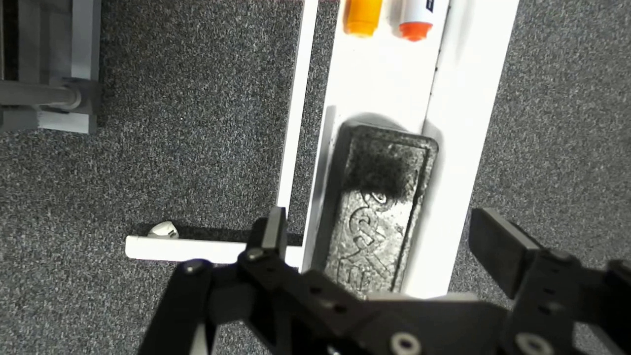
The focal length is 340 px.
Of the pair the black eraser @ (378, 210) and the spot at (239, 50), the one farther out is the spot at (239, 50).
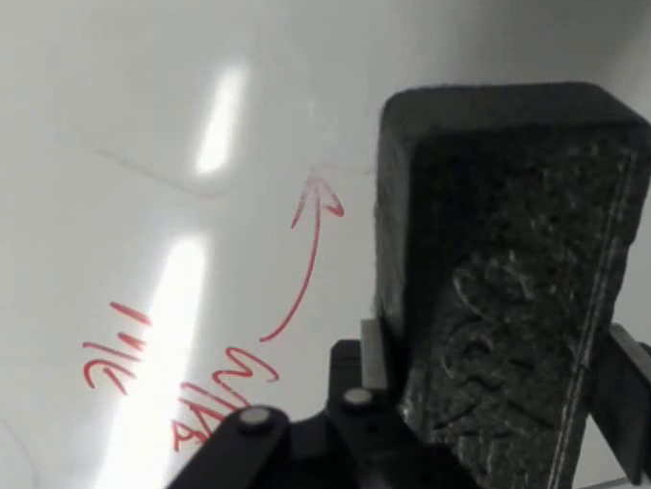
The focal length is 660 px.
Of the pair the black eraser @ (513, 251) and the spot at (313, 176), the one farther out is the spot at (313, 176).
